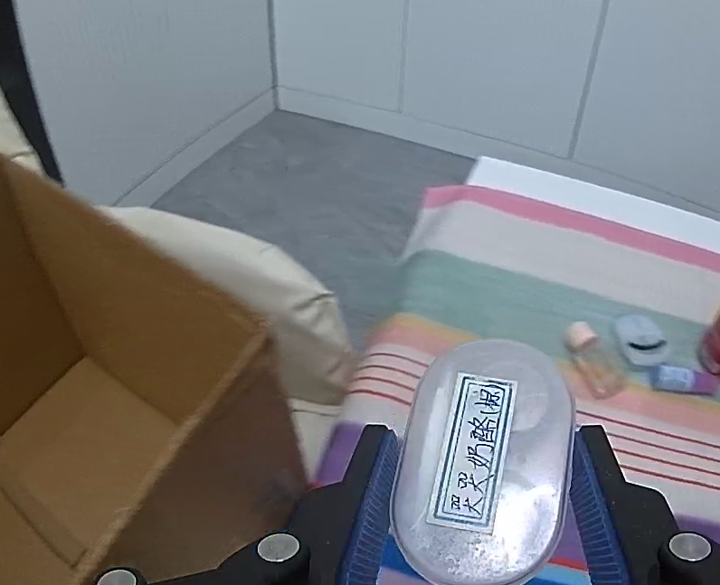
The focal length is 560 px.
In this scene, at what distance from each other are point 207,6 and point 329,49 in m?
0.37

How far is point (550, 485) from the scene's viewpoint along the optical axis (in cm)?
10.8

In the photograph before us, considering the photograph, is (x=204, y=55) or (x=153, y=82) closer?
(x=153, y=82)

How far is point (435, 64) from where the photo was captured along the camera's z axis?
4.261 feet

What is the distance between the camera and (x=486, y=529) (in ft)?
0.35

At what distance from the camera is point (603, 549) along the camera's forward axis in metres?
0.08

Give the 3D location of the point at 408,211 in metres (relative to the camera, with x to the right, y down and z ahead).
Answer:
(0.111, -0.191, 1.292)

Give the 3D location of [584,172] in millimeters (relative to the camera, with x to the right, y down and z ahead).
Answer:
(550, -305, 1277)

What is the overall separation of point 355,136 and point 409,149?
16.5 cm

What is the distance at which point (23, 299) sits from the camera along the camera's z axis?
39.1cm

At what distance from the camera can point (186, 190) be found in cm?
139.1

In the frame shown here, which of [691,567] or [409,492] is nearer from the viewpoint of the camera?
[691,567]

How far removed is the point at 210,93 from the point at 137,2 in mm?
378

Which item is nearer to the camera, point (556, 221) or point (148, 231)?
point (148, 231)

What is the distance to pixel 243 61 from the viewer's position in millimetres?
1439

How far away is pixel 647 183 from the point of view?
1200 millimetres

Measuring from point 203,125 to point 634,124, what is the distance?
109.3 centimetres
